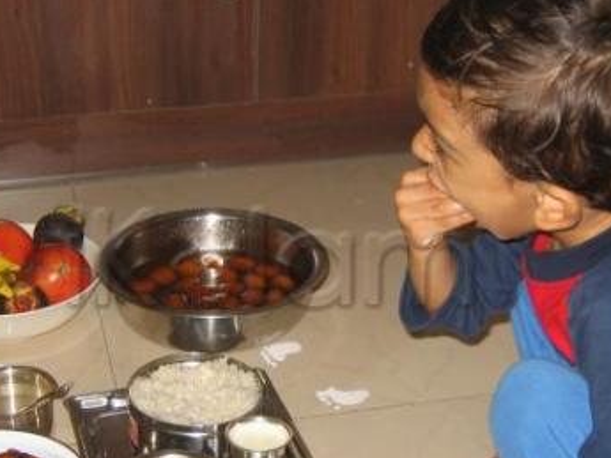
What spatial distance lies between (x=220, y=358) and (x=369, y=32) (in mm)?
1050

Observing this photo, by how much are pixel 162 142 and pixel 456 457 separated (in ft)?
3.52

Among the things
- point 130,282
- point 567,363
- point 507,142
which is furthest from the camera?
point 130,282

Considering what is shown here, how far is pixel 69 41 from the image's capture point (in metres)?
2.17

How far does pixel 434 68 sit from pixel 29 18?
1281 mm

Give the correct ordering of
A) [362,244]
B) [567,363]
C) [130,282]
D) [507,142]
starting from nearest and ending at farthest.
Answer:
[507,142] → [567,363] → [130,282] → [362,244]

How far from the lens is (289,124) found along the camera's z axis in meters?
2.39

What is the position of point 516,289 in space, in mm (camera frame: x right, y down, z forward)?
(255, 73, 1373)

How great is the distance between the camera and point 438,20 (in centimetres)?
106

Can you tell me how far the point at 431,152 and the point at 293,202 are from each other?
1.12 meters

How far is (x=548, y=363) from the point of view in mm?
1157

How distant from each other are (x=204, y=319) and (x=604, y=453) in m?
0.76

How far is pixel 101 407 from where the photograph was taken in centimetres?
154

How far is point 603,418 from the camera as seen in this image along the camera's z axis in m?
0.99

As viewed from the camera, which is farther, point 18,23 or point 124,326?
point 18,23

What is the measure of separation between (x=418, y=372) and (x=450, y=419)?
12 centimetres

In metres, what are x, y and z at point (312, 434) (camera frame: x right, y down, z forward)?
(0.01, 0.28, 1.53)

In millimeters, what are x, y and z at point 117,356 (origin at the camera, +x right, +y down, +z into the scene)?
(-283, 192, 1684)

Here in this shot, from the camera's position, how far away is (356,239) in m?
2.06

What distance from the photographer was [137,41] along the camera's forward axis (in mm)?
2207

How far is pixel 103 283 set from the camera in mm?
1651

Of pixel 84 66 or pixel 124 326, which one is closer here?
pixel 124 326
